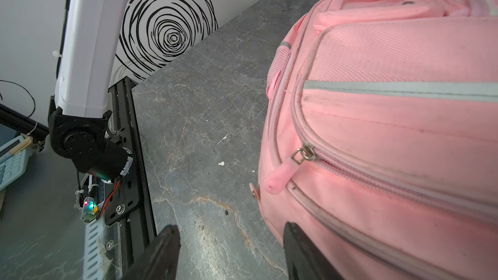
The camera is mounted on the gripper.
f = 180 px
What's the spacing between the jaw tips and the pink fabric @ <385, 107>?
11.5 cm
